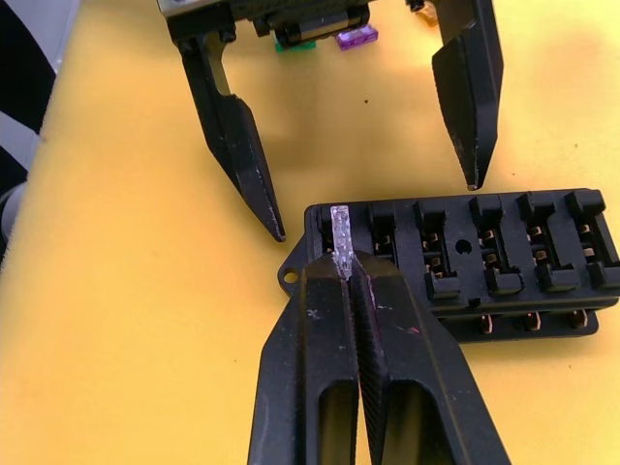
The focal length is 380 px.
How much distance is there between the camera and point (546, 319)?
0.134 m

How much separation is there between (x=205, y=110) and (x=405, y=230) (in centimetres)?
8.5

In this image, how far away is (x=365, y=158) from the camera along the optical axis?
0.555 feet

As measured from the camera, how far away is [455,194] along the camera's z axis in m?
0.159

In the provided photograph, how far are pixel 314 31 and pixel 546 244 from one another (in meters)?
0.115

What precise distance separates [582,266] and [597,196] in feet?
0.085

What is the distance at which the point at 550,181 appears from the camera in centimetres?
16.1

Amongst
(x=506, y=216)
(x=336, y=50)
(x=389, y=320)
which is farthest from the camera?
(x=336, y=50)

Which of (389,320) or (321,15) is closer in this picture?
(389,320)

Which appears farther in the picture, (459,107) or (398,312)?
(459,107)

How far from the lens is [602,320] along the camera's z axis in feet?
0.463

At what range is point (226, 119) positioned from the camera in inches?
5.54

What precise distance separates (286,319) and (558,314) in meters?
0.112

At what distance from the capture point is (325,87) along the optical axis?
0.188 metres

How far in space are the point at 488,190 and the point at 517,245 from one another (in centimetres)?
3.6

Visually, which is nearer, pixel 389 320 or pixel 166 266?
pixel 389 320

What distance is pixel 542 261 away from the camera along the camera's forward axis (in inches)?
5.20

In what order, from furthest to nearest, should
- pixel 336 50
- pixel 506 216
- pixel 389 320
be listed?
1. pixel 336 50
2. pixel 506 216
3. pixel 389 320

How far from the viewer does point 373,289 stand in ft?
0.240

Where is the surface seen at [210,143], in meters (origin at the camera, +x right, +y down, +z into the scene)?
(-0.038, -0.033, 0.143)

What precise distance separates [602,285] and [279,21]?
0.466 ft

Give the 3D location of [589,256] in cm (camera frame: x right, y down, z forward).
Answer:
(9.6, 0.8, 13.0)

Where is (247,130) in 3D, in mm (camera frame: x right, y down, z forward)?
(-24, -38, 142)
